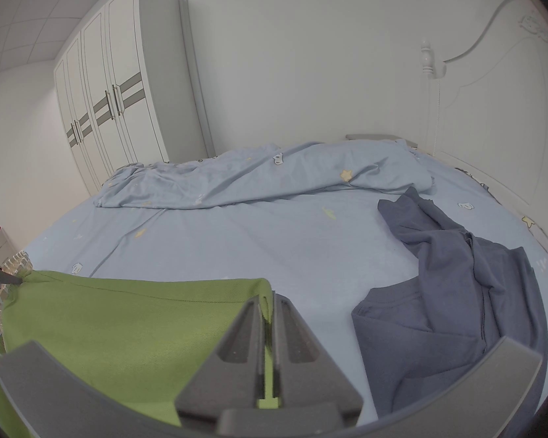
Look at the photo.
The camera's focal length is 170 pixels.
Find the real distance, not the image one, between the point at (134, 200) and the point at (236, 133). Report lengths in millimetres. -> Straight line: 1084 millimetres.
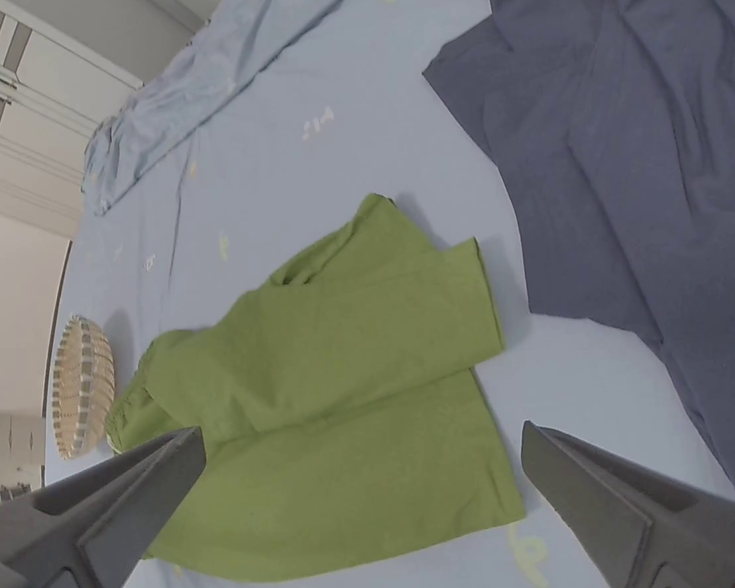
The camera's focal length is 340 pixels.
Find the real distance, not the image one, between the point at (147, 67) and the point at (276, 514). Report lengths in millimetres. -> Straight line: 1482 millimetres.
